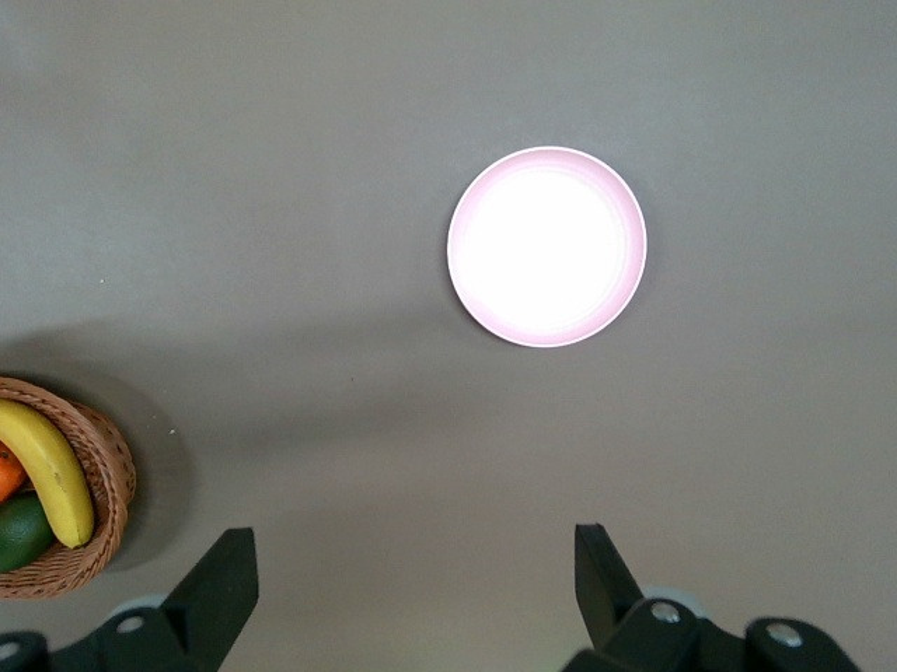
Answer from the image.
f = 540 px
How far is the pink plate located at (545, 247) in front of your fingers, counting only the gripper's forward direction? Roughly is fine. Use a full sentence. The pink plate located at (545, 247) lies ahead of the gripper tips, along the gripper axis, by 16 inches.
lateral/vertical alignment correction for the pink plate located at (545, 247)
Roughly is fine. Use a full sentence. The lateral and vertical move bringing the gripper in line with the pink plate located at (545, 247) is 4 inches right and 4 inches up.
